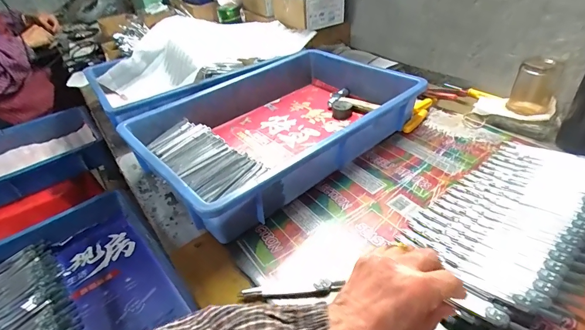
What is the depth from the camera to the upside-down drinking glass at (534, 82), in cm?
55.0
